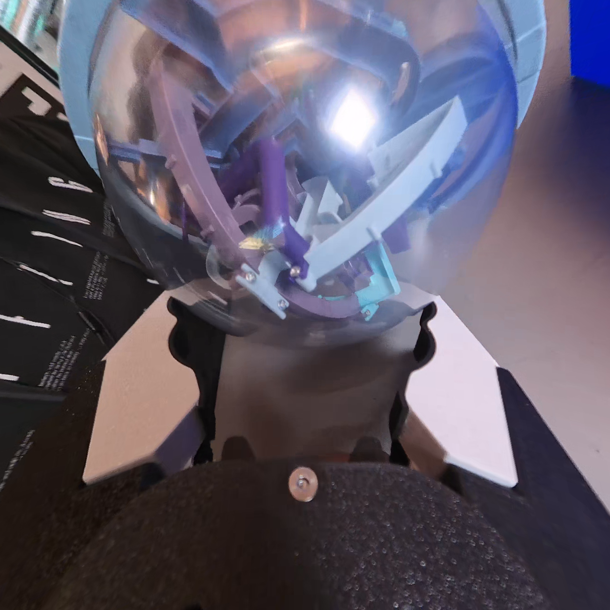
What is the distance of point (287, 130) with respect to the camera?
70mm

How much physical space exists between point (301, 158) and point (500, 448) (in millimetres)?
89

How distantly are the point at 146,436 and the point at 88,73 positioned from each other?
9.7cm

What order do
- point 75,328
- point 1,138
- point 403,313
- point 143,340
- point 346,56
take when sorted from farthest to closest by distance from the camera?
point 1,138 → point 75,328 → point 403,313 → point 143,340 → point 346,56

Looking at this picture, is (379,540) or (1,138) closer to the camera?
(379,540)

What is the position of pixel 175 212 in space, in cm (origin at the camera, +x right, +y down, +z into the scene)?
(-3.9, -2.8, 7.8)

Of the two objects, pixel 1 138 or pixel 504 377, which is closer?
pixel 504 377

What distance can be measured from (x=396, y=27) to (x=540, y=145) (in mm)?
179

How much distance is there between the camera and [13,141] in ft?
0.848

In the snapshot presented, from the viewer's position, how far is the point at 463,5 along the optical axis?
61 millimetres

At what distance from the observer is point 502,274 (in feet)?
0.491

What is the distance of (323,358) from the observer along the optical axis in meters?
0.198

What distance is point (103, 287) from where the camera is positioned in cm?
24.8

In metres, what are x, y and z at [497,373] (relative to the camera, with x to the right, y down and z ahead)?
(0.059, 0.021, 0.079)

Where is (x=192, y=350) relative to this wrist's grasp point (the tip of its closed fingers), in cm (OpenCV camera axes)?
(-11.8, 6.2, 11.6)

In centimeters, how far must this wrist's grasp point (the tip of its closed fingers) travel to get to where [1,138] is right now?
34.8

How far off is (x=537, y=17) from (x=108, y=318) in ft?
1.011

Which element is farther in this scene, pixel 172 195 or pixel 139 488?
pixel 172 195

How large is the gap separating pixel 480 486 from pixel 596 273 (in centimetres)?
13.9

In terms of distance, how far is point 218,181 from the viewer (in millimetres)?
79

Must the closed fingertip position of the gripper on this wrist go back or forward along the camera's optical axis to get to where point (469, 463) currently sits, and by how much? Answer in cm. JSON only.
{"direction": "back", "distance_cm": 9.6}

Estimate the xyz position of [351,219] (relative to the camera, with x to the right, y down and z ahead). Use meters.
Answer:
(0.012, -0.023, 0.068)

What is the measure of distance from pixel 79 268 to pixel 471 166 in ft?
1.022

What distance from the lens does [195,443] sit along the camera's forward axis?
68 millimetres

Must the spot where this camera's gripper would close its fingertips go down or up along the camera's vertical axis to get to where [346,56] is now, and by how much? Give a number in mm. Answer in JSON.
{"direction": "up", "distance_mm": 47}

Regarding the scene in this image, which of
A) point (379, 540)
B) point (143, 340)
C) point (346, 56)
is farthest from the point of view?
point (143, 340)

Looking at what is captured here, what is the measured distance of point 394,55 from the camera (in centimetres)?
6.3
